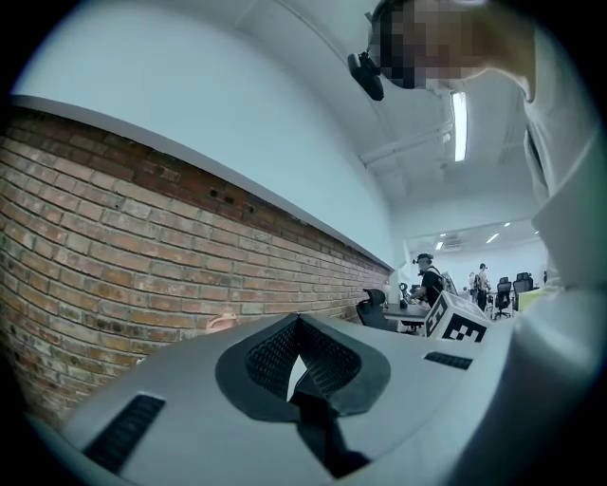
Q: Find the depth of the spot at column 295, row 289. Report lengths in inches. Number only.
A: 32.9
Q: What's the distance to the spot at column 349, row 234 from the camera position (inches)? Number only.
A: 46.4
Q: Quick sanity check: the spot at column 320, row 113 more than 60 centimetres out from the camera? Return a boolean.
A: true
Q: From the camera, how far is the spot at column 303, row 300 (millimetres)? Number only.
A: 869
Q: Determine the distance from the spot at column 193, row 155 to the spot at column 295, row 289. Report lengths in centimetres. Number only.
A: 83.0
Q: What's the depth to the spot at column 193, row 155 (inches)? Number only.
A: 16.1
